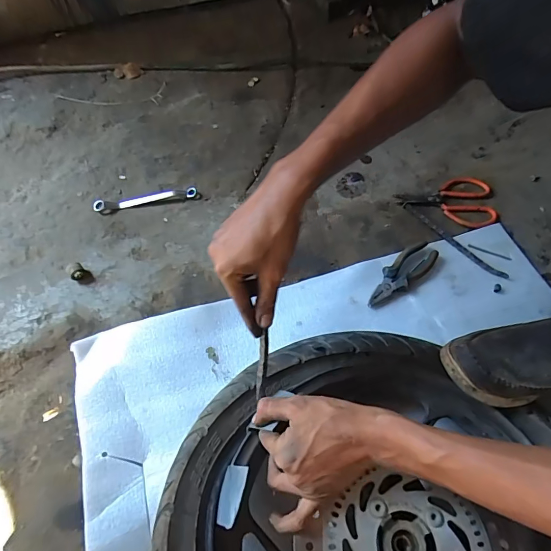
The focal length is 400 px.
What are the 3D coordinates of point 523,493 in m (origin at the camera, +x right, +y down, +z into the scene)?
(0.187, 0.165, 0.298)

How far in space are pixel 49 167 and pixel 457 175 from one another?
33.49 inches

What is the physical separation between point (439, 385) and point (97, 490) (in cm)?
45.7

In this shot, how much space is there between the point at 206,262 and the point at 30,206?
0.38 meters

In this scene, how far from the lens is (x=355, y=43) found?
3.296 feet

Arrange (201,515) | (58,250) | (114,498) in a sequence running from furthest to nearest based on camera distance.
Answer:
(58,250), (114,498), (201,515)

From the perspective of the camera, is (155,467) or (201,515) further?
(155,467)

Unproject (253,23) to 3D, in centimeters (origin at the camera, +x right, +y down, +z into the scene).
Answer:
(-6.1, -69.0, 108.3)

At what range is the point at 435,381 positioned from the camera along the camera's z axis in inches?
19.75

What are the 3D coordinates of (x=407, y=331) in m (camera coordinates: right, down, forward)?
(0.203, 0.087, 0.610)

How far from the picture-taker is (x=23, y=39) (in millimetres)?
1030

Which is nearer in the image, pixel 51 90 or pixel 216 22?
pixel 51 90

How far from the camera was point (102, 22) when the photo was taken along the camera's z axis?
1.07m

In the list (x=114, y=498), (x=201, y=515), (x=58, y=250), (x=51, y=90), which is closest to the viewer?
(x=201, y=515)

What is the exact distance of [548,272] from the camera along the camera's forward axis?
26.46 inches

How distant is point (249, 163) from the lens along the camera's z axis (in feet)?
2.69

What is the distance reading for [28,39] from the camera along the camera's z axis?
103.2 centimetres

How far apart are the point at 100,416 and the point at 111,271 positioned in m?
0.25

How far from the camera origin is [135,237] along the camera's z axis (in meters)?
0.73

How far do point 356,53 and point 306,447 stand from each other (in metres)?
0.96

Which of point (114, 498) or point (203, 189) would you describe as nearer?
point (114, 498)

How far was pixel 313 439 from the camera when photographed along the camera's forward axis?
1.241 ft

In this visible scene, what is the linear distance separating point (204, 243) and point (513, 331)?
1.663 ft
